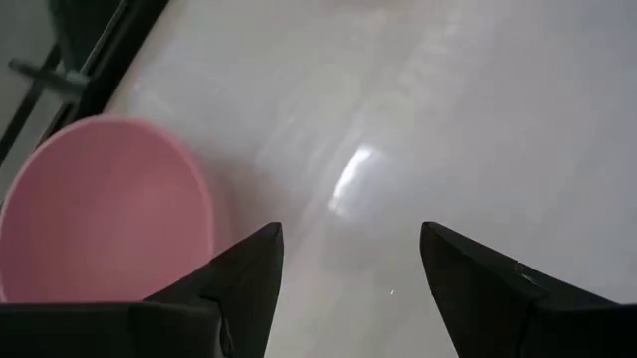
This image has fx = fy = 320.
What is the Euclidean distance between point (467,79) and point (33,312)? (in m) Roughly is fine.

0.24 m

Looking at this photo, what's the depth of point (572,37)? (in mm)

212 mm

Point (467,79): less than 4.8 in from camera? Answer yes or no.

no

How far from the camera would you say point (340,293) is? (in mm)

215 mm

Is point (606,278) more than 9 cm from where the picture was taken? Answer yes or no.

yes

